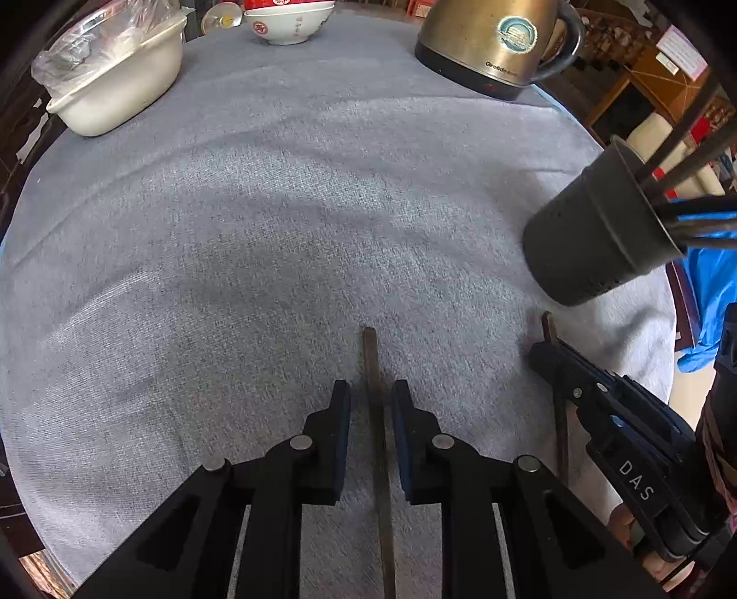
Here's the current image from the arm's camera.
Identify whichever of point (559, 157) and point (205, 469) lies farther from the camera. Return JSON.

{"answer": "point (559, 157)"}

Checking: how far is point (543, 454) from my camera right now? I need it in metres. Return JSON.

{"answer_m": 0.131}

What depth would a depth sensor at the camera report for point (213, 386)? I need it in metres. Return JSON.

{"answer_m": 0.117}

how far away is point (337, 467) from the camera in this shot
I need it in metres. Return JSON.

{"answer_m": 0.072}

